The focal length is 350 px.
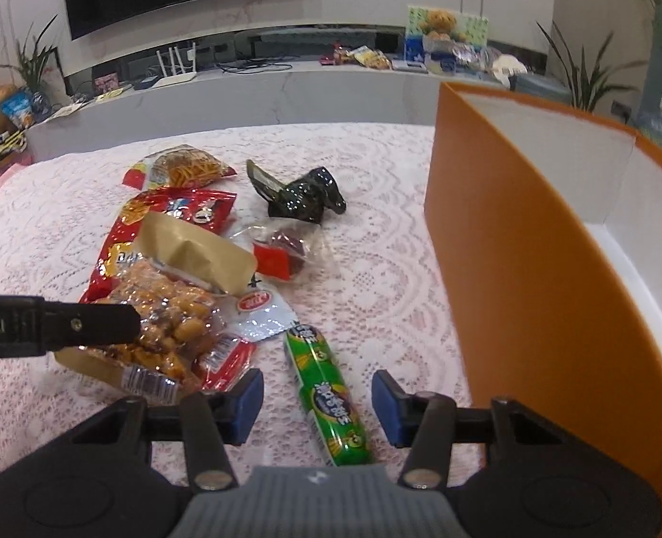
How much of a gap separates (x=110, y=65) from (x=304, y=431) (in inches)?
81.68

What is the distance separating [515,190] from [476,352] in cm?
8.5

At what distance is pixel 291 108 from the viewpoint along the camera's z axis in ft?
4.487

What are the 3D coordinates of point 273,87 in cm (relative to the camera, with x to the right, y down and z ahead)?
(-22.6, -74.0, 130.4)

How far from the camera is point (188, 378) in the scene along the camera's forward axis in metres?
0.162

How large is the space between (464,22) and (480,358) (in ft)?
5.479

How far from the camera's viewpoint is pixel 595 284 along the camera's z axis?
80mm

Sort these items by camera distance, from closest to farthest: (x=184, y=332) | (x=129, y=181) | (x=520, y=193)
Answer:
(x=520, y=193)
(x=184, y=332)
(x=129, y=181)

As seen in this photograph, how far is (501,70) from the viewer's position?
1.223 m

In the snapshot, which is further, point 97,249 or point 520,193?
point 97,249

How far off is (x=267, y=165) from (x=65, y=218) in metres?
0.243

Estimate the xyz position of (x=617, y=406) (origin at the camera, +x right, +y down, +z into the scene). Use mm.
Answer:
(75, 34, 65)

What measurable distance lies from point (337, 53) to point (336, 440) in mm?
1581

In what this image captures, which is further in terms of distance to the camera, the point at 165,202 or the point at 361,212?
the point at 361,212

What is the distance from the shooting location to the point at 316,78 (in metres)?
1.279

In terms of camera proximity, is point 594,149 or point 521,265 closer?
point 521,265

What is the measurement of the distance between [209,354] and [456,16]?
66.88 inches

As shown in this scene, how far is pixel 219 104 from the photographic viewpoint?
1346 mm

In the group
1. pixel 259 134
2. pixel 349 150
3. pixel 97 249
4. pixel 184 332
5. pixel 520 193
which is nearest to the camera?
pixel 520 193

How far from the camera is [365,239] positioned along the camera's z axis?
0.890 ft

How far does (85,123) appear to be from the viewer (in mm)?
1337

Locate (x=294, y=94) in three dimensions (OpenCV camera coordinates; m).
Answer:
(-0.145, -0.712, 1.328)

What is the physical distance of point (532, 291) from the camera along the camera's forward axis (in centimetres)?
11.8
